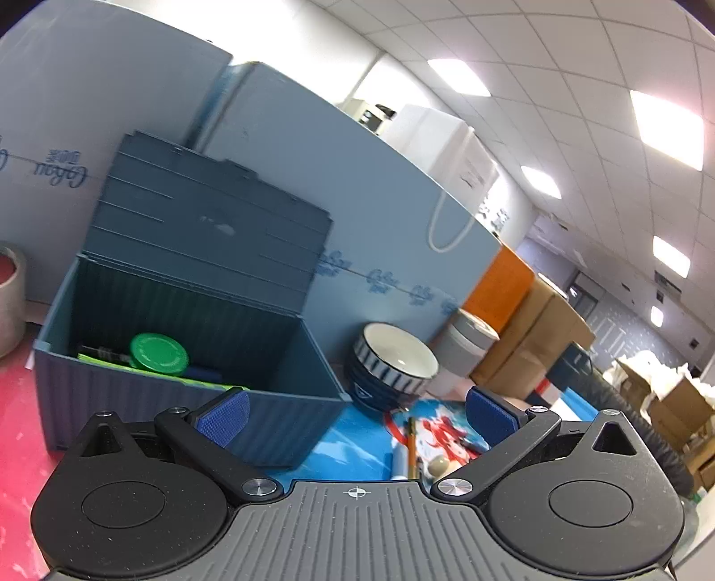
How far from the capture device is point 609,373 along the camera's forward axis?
1.641 meters

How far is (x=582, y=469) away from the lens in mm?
58

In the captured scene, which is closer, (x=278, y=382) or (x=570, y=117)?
(x=278, y=382)

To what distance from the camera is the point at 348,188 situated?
308 mm

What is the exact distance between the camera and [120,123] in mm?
182

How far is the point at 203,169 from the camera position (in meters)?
0.222

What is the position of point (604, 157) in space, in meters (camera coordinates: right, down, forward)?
(2.389, -1.476, 2.339)

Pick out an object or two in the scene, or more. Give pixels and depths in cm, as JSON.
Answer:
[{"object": "green lid", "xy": [159, 353], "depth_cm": 21.9}, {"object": "open blue box", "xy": [286, 420], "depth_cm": 21.8}]

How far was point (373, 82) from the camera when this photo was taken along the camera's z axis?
3.397m

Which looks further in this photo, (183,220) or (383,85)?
(383,85)

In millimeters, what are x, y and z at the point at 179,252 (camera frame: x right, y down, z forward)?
(-138, -43, 228)

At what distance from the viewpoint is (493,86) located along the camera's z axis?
2664mm

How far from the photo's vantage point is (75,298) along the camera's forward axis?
0.610 feet

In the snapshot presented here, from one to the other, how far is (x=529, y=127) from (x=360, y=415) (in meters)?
3.886

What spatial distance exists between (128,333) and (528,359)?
75.9 centimetres

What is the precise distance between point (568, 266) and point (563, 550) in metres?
7.140

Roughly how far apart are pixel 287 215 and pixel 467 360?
0.379 meters

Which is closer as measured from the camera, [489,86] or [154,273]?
[154,273]
